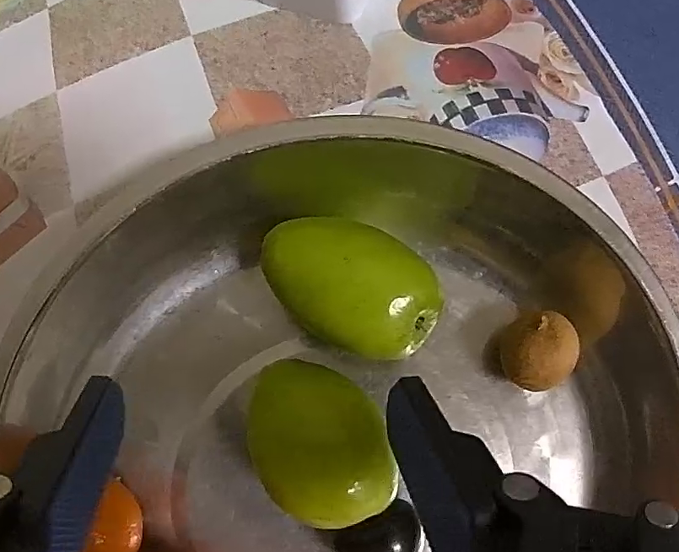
Could you estimate how far the dark plum at 379,543 is from the camera?
Answer: ~136 millimetres
nearer the camera? point 52,73 or the kiwi at 540,350
Answer: the kiwi at 540,350
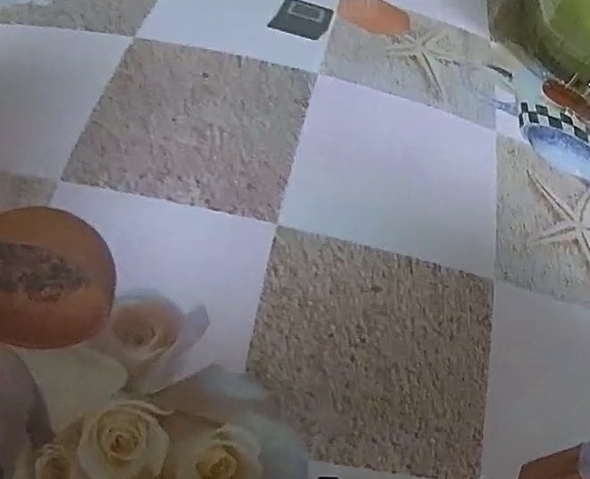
Could you estimate how far point 436,323 is from the camera?
Answer: ~149 millimetres
nearer the camera? point 379,216 or point 498,129
Answer: point 379,216
